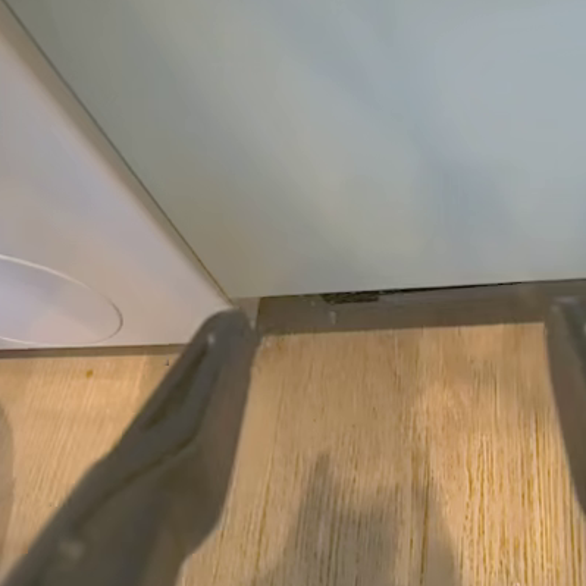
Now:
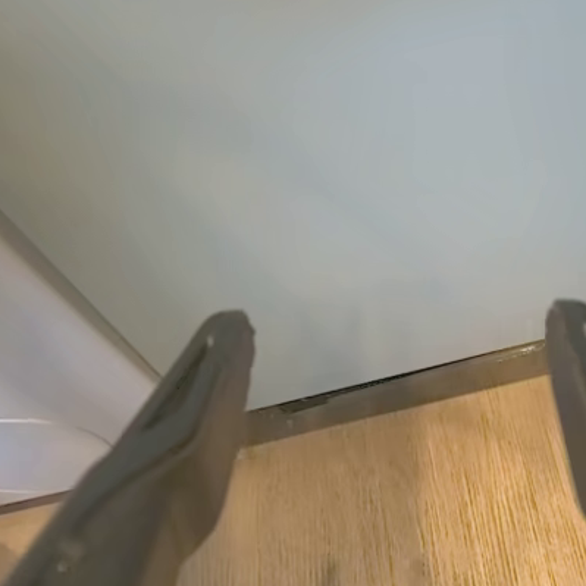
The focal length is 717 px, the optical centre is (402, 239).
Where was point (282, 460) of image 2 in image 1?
[316, 357]
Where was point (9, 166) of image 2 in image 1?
out of view
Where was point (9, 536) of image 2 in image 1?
out of view
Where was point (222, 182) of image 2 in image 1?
out of view
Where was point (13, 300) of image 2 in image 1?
out of view
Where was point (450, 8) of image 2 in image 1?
out of view
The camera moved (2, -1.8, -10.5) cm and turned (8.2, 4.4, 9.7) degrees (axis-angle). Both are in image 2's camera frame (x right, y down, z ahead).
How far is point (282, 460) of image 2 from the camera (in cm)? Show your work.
Same point in image 1: (316, 357)
Lens distortion: small
Corrected for the turn = (316, 357) rotated by (-8.2, -4.4, -9.7) degrees = (287, 486)
Parallax in y = 486 - 460 = 26 px
Pixels from centre = 486 - 239 = 247 px
Depth = (focal length * move down - pixels from centre * move ahead) / parallax = (717 * (-1.8) - 247 * (-10.5)) / 26 = (-1290.6 - (-2593.5)) / 26 = 1302.9 / 26 = 50.1 cm
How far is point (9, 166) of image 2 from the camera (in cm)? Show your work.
Same point in image 1: out of view, so can't triangulate
Depth ~ 27.0 cm
